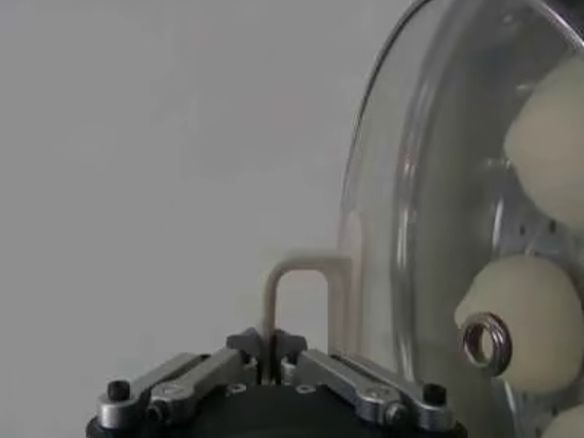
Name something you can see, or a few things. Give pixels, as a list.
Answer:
- glass lid (417, 175)

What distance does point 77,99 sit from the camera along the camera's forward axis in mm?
550

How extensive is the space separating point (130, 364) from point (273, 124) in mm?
332

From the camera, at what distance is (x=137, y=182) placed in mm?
552

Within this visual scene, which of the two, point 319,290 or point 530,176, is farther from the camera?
point 319,290

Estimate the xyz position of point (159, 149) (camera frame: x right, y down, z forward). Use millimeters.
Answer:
(-158, -83, 555)

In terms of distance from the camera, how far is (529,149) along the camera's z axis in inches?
8.61

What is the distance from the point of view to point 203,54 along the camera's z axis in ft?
1.855

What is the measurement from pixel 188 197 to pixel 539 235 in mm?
373

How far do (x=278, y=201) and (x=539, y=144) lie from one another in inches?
14.84

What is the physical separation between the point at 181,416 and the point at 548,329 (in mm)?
193

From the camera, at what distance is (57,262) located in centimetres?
54.7

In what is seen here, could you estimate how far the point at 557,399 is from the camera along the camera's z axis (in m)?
0.285

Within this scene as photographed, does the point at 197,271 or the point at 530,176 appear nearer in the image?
the point at 530,176

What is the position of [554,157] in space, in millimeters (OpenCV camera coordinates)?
(107, -25, 210)

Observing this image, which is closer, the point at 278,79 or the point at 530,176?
the point at 530,176

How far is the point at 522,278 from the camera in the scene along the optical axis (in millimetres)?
264

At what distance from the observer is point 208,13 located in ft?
1.864
